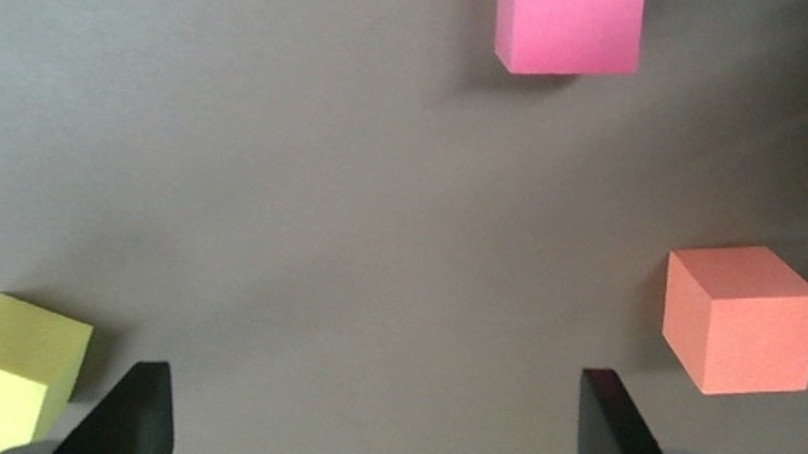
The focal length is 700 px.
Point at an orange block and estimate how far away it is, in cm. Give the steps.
Pixel: (742, 313)
Opposite edges: (742, 247), (742, 392)
Size in the image = 392 - 247 = 145 px
Actual size ≈ 8.3 cm
Distance from the camera = focal length × actual size / size in the image = 700 × 8.3 / 145 = 40.1 cm
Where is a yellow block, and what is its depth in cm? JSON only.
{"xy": [4, 376], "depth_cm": 37.1}
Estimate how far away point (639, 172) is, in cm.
40.6
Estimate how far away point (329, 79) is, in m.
0.386
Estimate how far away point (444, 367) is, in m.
0.444
